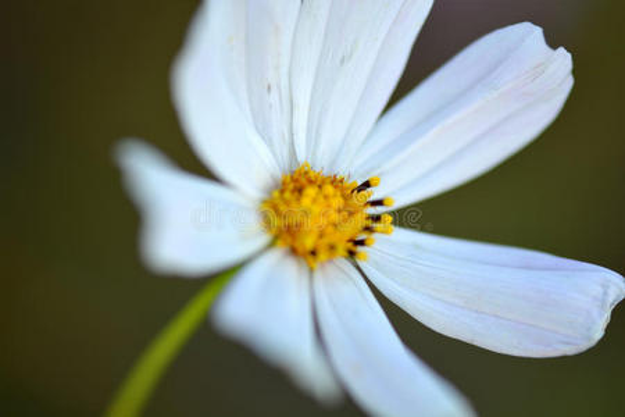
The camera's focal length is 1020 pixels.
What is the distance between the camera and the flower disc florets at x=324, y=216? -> around 0.105 meters
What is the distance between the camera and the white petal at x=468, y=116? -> around 0.113 meters
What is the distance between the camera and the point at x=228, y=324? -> around 0.082 meters
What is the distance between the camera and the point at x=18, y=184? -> around 0.149 meters
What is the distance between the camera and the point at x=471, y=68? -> around 0.114 meters
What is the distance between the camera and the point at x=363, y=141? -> around 0.114 meters
